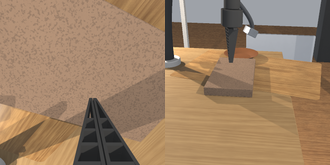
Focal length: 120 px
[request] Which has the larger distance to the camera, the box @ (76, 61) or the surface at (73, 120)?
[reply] the surface at (73, 120)
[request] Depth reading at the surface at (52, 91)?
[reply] 0.133 metres
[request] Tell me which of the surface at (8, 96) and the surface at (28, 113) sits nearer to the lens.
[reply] the surface at (8, 96)
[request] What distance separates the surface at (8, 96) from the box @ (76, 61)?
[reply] 0.089 metres
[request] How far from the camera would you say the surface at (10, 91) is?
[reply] 0.130 metres
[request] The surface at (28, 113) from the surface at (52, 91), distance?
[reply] 0.077 metres
